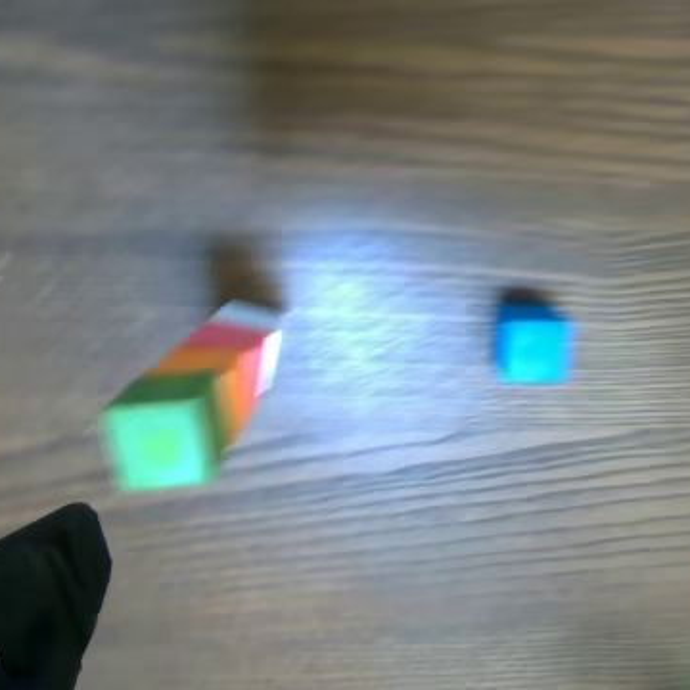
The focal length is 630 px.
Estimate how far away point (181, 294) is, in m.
0.27
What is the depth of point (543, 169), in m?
0.25
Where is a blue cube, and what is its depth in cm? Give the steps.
Pixel: (533, 328)
Edge pixels: (497, 343), (572, 343)
Span in pixels = 572 - 497 = 75 px
Physical span ≈ 2.9 cm
Depth = focal length × physical span / span in pixels = 630 × 2.9 / 75 = 24.4 cm
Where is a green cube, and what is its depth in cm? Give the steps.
Pixel: (163, 418)
Edge pixels: (158, 375), (170, 486)
Span in pixels = √((170 - 158)² + (486 - 375)²) = 112 px
Physical span ≈ 3.3 cm
Depth = focal length × physical span / span in pixels = 630 × 3.3 / 112 = 18.6 cm
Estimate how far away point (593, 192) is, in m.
0.26
